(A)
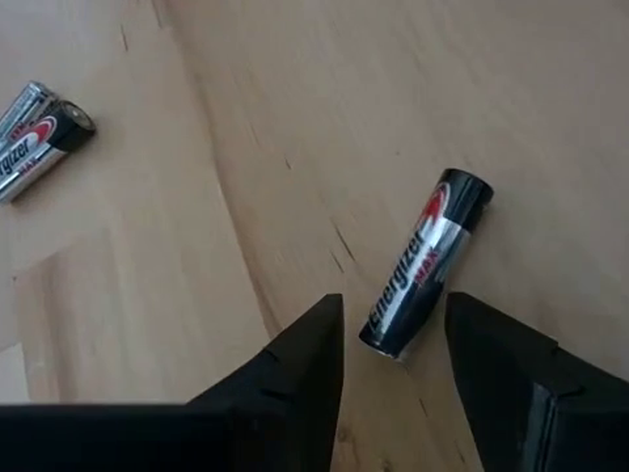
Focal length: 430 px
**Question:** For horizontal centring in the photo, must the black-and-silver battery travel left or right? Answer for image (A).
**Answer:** Left.

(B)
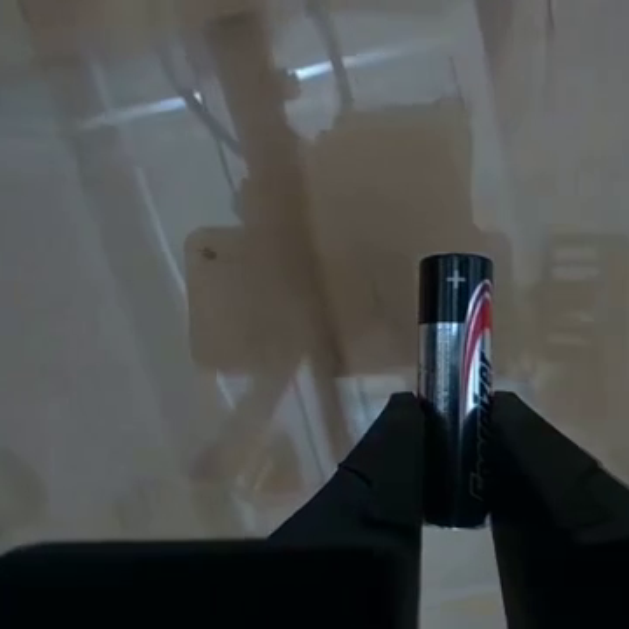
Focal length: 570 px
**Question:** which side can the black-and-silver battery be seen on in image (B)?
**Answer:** Right.

